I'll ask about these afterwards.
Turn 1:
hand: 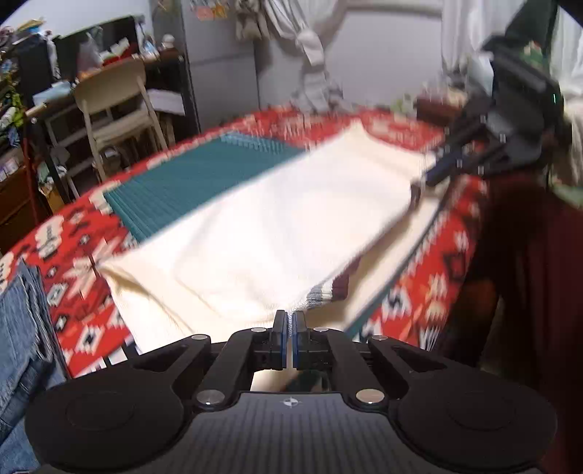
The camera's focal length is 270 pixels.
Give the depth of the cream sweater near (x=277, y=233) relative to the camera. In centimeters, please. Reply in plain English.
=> That's 25.8 centimeters.
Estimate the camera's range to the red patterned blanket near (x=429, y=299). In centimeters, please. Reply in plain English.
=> Somewhere near 21.1 centimeters.
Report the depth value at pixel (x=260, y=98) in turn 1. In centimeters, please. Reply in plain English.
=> Looks like 176.6 centimeters.
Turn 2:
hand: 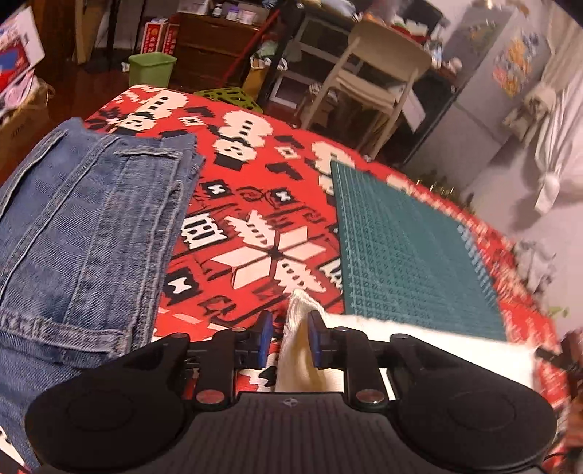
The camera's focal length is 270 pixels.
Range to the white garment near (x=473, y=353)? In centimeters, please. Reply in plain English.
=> About 23.0 centimeters.
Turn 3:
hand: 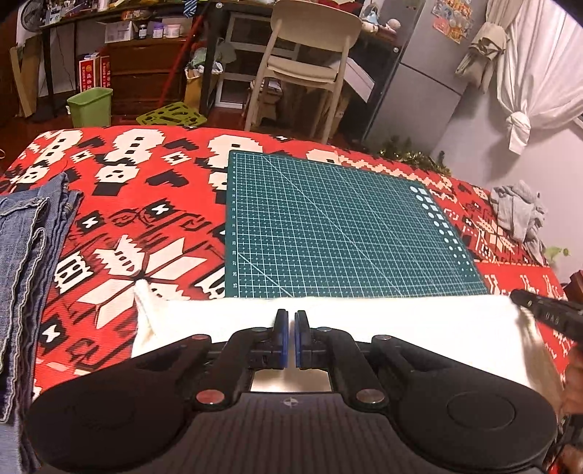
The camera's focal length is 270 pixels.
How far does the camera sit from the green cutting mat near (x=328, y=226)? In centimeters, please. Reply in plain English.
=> I'd say 25.9 centimeters.
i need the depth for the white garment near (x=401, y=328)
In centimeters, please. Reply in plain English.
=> The depth is 19.1 centimeters.
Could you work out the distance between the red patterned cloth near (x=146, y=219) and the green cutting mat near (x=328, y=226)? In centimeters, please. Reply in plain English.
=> Looks like 16.8 centimeters.
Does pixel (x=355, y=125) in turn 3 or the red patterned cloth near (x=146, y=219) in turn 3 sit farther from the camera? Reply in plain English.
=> It would be pixel (x=355, y=125) in turn 3.
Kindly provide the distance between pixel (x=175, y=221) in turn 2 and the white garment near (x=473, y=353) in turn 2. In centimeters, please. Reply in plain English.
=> Around 31.7 centimeters, point to point.
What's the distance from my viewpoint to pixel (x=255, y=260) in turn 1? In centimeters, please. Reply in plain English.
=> About 23.3 centimeters.
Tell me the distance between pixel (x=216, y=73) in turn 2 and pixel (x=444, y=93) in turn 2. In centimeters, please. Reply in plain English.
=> It's about 128.9 centimeters.
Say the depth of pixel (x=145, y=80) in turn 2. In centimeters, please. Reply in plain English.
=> Close to 101.7 centimeters.
